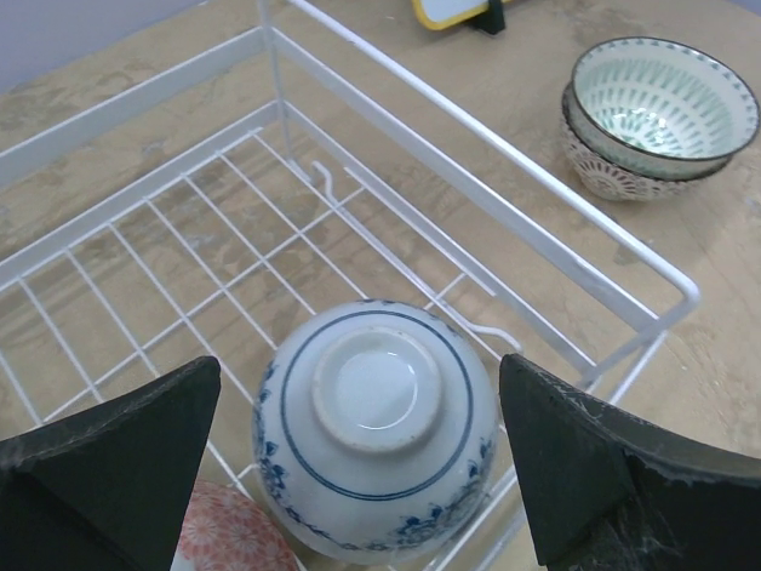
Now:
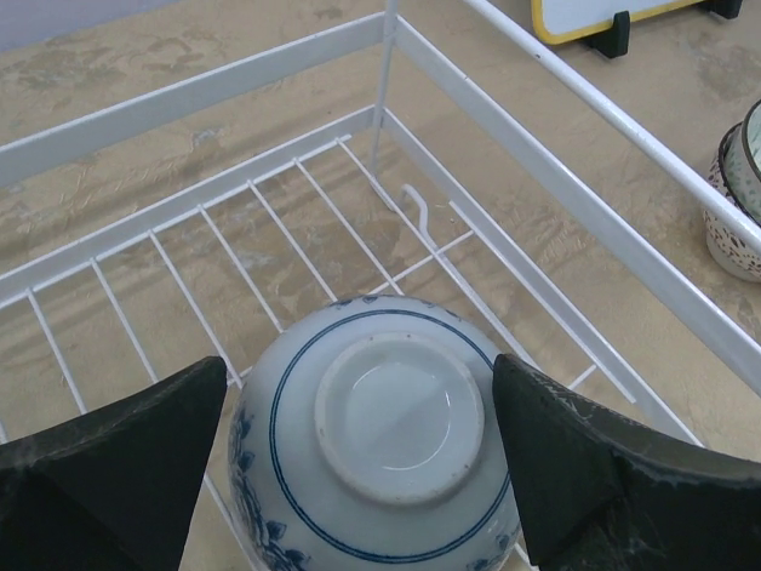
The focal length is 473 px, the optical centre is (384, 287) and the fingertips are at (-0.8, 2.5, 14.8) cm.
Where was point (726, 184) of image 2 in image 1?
[572, 130]
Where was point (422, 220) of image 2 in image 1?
[327, 185]
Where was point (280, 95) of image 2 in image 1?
[211, 106]
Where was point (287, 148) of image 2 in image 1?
[209, 143]
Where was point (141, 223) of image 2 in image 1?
[99, 216]
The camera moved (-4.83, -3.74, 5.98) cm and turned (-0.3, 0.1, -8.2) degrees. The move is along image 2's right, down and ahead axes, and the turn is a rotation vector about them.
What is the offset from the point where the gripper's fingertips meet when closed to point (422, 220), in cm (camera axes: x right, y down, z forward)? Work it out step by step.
Match in image 1: (327, 185)
Lens distortion: small
Without the rotation = (327, 185) rotated by (0.3, -0.1, 8.2) degrees = (341, 175)
Parallax in x = 341 - 422 = -81 px
Pixels from centre = 341 - 384 = -43 px
Depth = (focal length · move right - pixels from centre · move ahead) / parallax = (473 · (-4.83) - (-43) · 5.98) / (-81) = (-2284.59 - (-257.14)) / (-81) = -2027.45 / (-81) = 25.0 cm
Right of the camera = (x - centre x) · depth / focal length = (422 - 384) · 25.0 / 473 = 2.0 cm
Down from the camera = (y - centre y) · depth / focal length = (220 - 287) · 25.0 / 473 = -3.5 cm
Offset = (right, down, depth) - fingertips = (2.0, -3.5, 25.0) - (-0.8, 2.5, 14.8) = (2.8, -6.0, 10.2) cm
Between the fingers? no
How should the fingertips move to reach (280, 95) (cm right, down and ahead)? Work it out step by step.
Match in image 1: (211, 106)
Lens distortion: small
Without the rotation = (211, 106) rotated by (0.3, -0.1, 8.2) degrees = (238, 80)
Parallax in x = 238 - 280 = -42 px
Pixels from centre = 238 - 384 = -146 px
Depth = (focal length · move right - pixels from centre · move ahead) / parallax = (473 · (-4.83) - (-146) · 5.98) / (-42) = (-2284.59 - (-873.08)) / (-42) = -1411.51 / (-42) = 33.6 cm
Right of the camera ≈ -7.4 cm
Down from the camera ≈ -13.8 cm
Offset = (right, down, depth) - fingertips = (-7.4, -13.8, 33.6) - (-0.8, 2.5, 14.8) = (-6.6, -16.3, 18.8) cm
Between the fingers? no
